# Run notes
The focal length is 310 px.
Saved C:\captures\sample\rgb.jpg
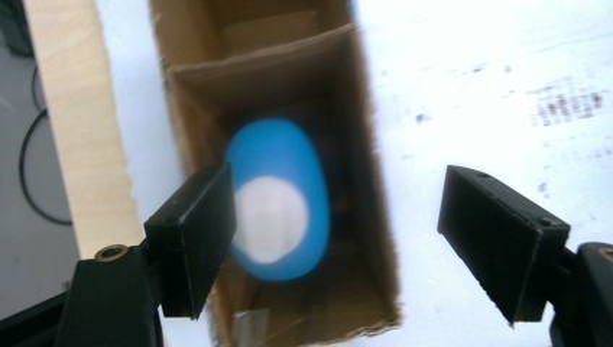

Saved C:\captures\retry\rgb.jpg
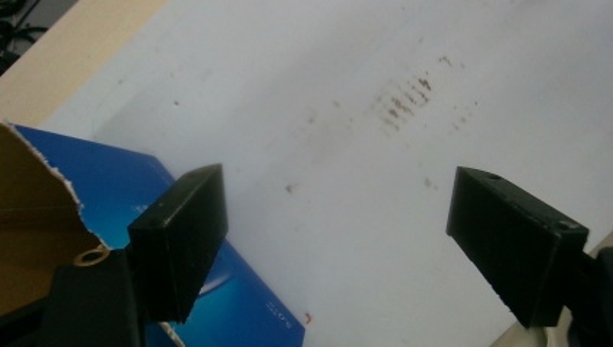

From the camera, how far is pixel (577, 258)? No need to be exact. Depth: 0.06 meters.
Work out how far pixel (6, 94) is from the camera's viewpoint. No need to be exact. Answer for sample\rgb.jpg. Its depth is about 1.00 meters.
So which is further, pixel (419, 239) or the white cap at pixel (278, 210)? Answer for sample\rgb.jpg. pixel (419, 239)
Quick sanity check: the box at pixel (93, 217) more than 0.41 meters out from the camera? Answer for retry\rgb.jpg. No
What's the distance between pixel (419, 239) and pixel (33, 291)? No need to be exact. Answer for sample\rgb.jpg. They're about 1.26 meters apart.
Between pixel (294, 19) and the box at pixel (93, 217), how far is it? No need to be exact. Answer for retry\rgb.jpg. ~0.27 meters
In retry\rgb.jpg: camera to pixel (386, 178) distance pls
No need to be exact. Roughly 0.33 meters.
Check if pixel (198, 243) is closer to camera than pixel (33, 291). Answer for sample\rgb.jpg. Yes
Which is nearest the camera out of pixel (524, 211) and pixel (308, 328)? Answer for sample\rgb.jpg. That's pixel (524, 211).
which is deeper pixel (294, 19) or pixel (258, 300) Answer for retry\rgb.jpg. Pixel (294, 19) is farther.
